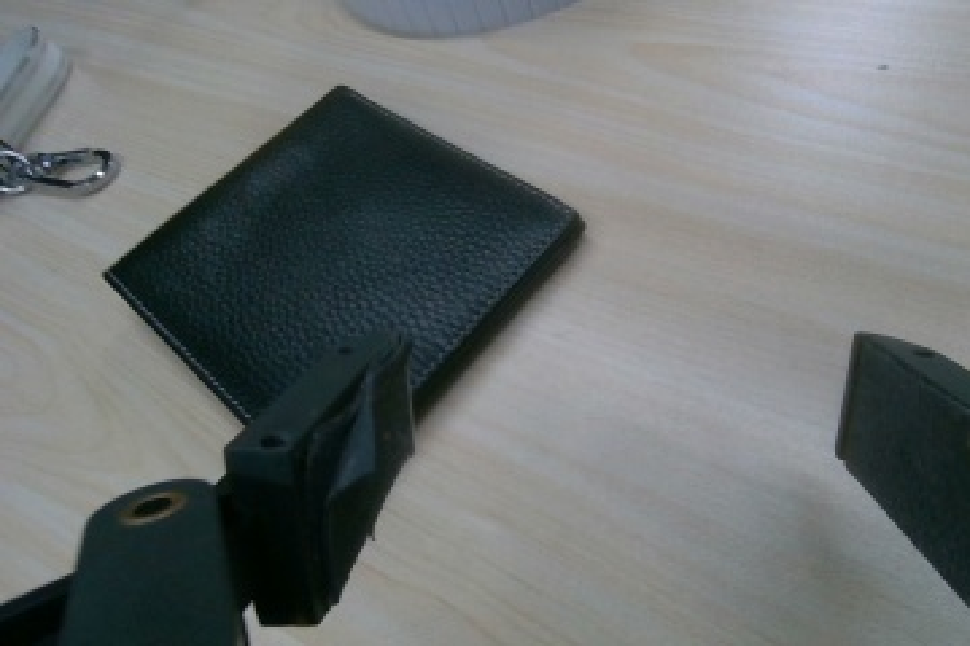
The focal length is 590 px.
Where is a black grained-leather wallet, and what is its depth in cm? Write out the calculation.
Location: (362, 232)
Endpoints: (215, 388), (461, 151)
Size in pixels = sqrt((461 - 215)**2 + (388 - 151)**2) = 342 px
Physical size ~ 9.8 cm
Depth = focal length * physical size / size in pixels = 590 * 9.8 / 342 = 16.9 cm
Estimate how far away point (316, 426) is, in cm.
6.8
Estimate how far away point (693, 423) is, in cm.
13.8
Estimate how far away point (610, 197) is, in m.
0.176
